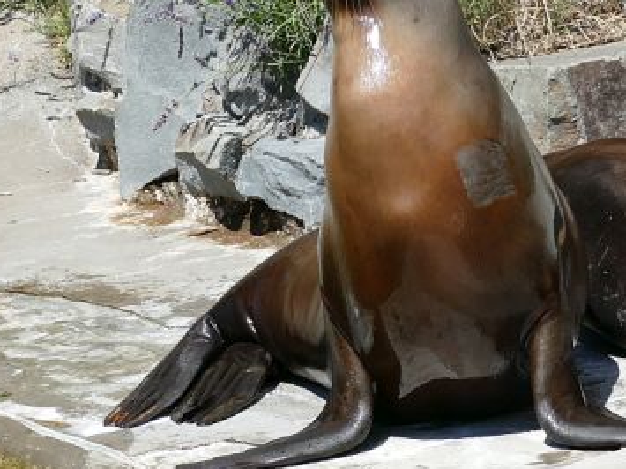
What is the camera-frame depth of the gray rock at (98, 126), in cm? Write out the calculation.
Opposite edges: (99, 91), (99, 168)
Actual span across the view: about 34.9 cm
Apparent span = 168 - 91 = 77 px
Focal length: about 4360 px
Depth = focal length * actual span / apparent span = 4360 * 34.9 / 77 = 1976.2 cm
